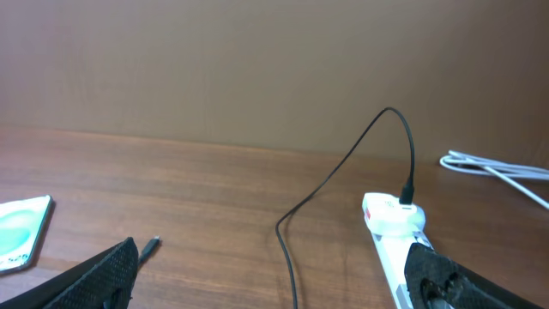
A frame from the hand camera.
So which is further, the spot at pixel (515, 92) or the spot at pixel (106, 294)?
the spot at pixel (515, 92)
Say the depth of the spot at pixel (369, 199).
roughly 374 mm
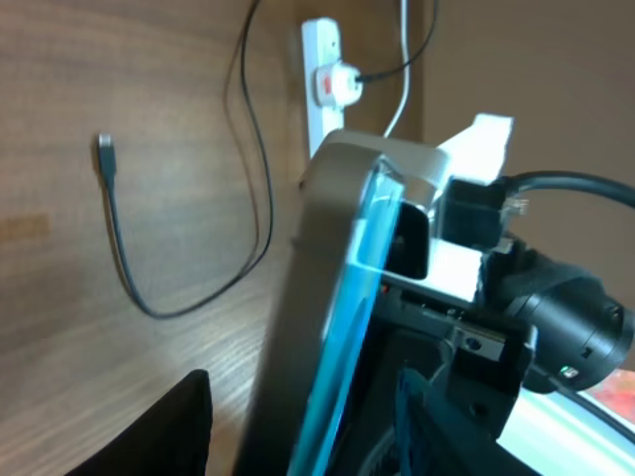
So which is further, the spot at pixel (633, 176) or the spot at pixel (184, 37)?
the spot at pixel (633, 176)
Say the depth of the spot at pixel (168, 365).
roughly 397 mm
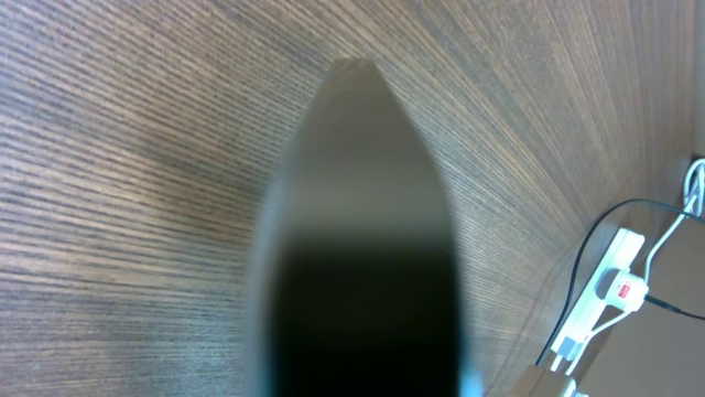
So which is further, the spot at pixel (681, 301) or the spot at pixel (592, 204)?
the spot at pixel (681, 301)
Say the depth of the spot at pixel (76, 377).
roughly 126 mm
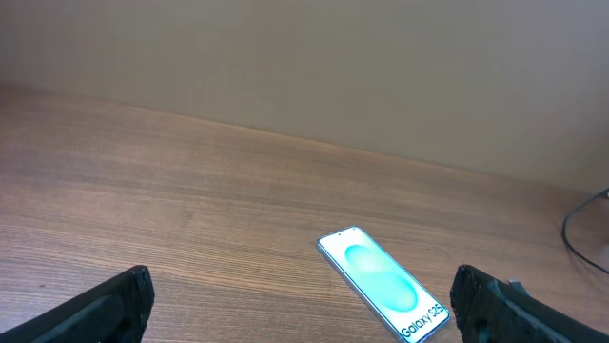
So which is further, the spot at pixel (225, 304) or the spot at pixel (525, 142)?
the spot at pixel (525, 142)
Say the depth of the spot at pixel (91, 37).
roughly 521 mm
